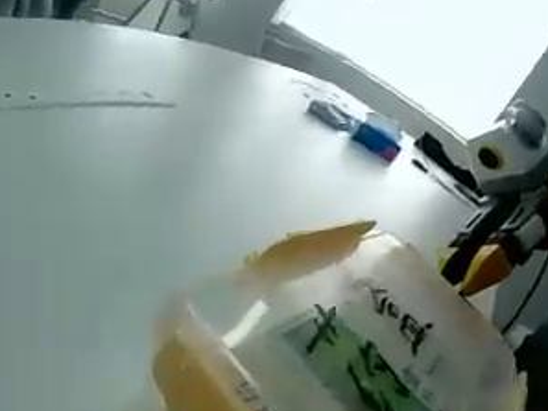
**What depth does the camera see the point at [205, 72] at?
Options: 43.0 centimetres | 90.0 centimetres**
90.0 centimetres

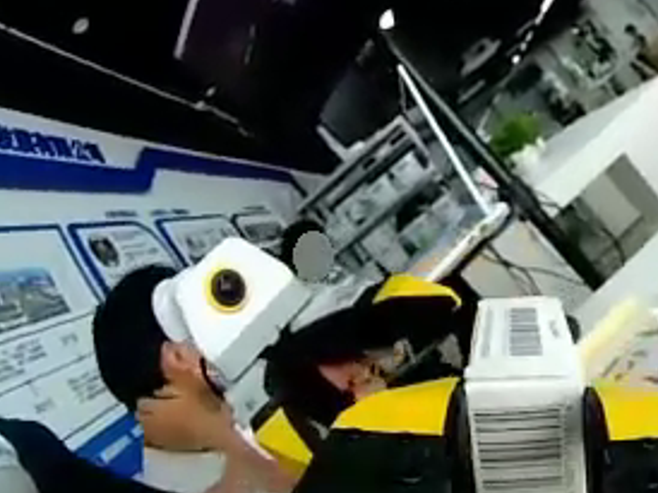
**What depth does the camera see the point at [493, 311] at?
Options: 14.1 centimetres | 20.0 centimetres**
14.1 centimetres

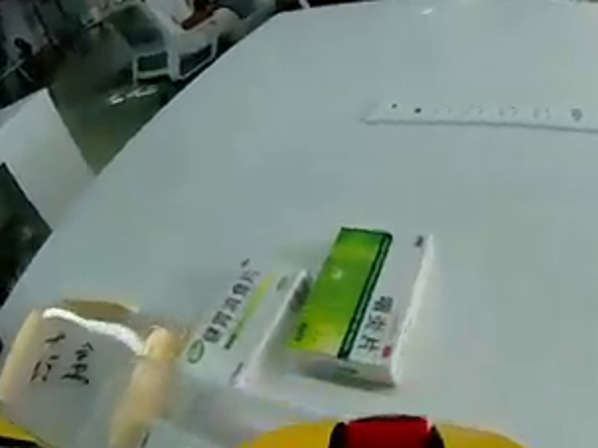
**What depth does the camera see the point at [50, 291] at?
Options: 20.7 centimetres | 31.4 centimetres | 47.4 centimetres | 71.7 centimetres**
47.4 centimetres

